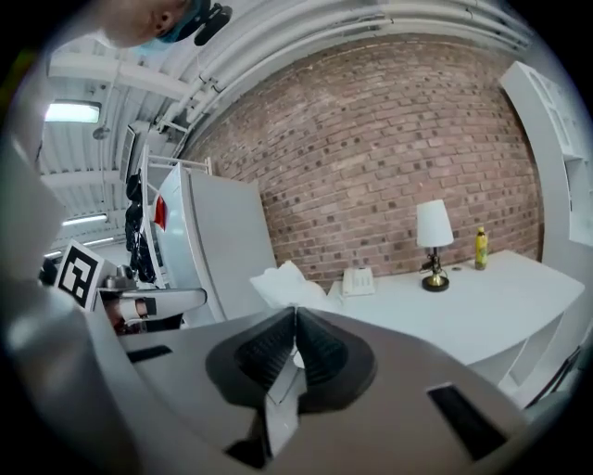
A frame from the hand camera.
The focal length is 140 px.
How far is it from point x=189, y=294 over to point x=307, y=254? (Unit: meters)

The distance is about 0.827 meters.

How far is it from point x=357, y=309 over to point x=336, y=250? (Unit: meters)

The distance is about 0.392 meters.

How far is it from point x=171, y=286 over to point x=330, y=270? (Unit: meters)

The distance is about 1.023 meters.

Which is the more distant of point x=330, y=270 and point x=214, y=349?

Point x=330, y=270 is farther.

